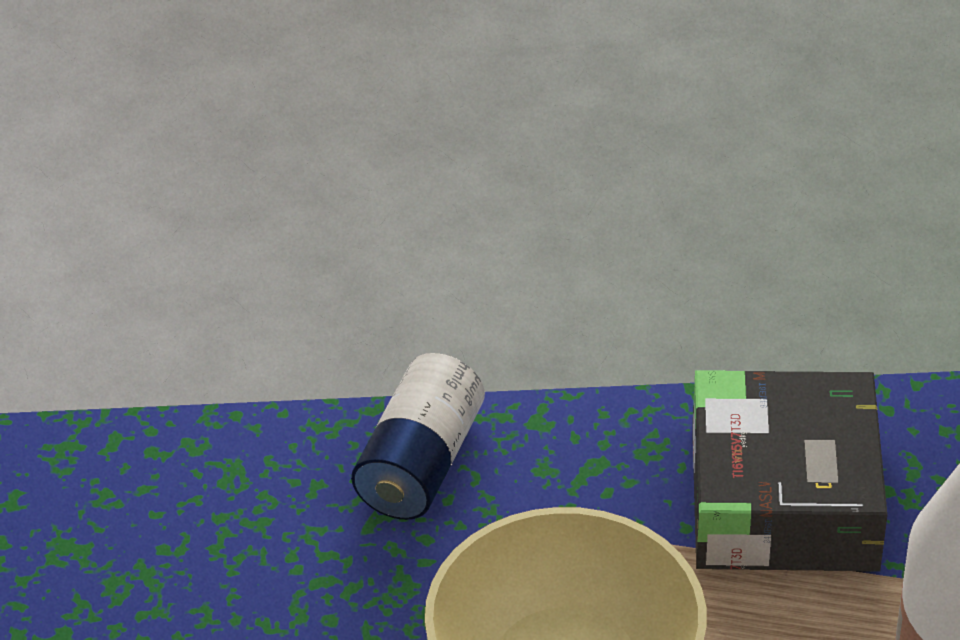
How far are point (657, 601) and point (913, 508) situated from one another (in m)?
0.12

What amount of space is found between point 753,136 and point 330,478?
145.2cm

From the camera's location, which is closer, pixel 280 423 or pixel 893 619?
pixel 893 619

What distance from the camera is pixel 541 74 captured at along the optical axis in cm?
252.7

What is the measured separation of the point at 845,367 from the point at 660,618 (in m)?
1.28

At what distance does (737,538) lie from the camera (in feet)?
3.29

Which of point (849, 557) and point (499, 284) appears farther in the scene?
point (499, 284)

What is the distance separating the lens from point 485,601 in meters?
0.99

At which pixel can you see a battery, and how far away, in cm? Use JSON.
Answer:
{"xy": [418, 436], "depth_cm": 102.8}

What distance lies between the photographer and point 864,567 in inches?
39.88

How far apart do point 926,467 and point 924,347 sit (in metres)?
1.22

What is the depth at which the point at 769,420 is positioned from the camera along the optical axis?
1.03 m

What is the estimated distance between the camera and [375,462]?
102.1 cm

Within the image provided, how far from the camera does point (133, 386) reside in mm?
2245

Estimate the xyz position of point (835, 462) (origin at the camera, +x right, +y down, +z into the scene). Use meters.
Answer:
(0.135, 0.054, 1.010)

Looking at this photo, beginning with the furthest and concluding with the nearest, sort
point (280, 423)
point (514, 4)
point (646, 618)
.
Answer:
1. point (514, 4)
2. point (280, 423)
3. point (646, 618)

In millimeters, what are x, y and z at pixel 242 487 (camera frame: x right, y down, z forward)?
(-94, 66, 1054)

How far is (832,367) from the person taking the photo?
2242 millimetres
